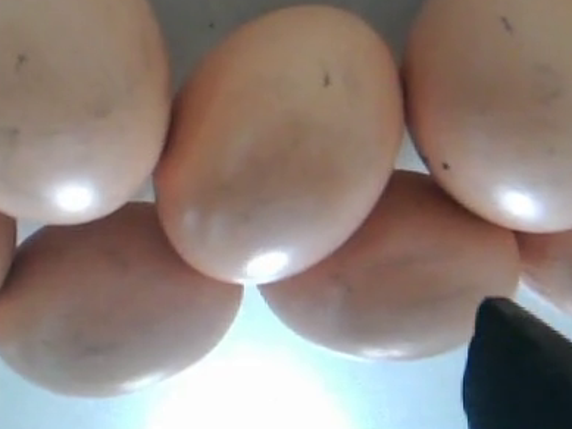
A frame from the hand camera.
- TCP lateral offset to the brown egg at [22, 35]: 3 centimeters left
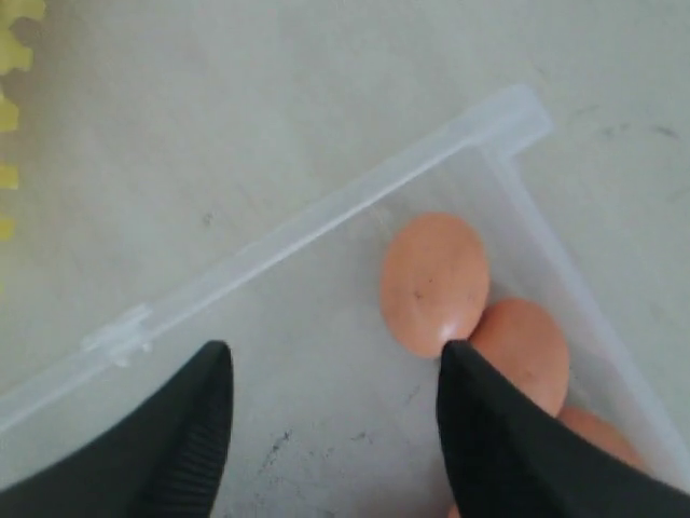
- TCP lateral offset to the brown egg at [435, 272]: 3 centimeters right
